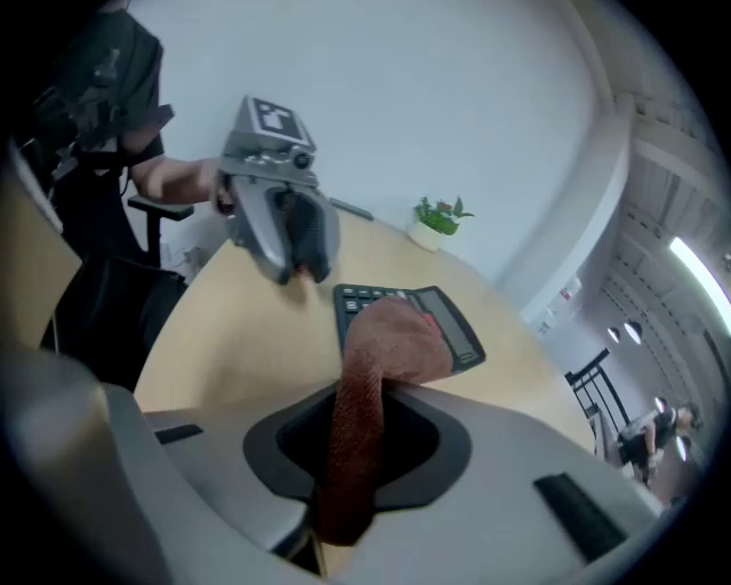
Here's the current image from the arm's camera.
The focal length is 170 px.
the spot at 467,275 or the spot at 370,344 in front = spot at 370,344
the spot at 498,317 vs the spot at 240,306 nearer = spot at 240,306
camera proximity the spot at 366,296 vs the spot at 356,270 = spot at 366,296
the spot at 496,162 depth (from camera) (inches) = 21.8
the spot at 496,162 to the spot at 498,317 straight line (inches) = 27.7
